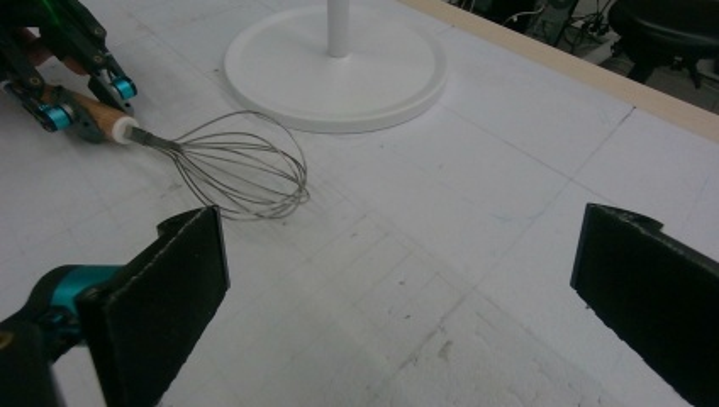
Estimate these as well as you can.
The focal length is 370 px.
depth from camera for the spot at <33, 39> 26.8cm.
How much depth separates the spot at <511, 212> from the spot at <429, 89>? 7.0cm.
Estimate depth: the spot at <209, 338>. 18.5cm.
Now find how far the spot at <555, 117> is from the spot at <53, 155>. 39.2cm.
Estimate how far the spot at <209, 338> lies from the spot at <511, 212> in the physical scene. 19.5cm.
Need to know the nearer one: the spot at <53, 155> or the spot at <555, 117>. The spot at <53, 155>.
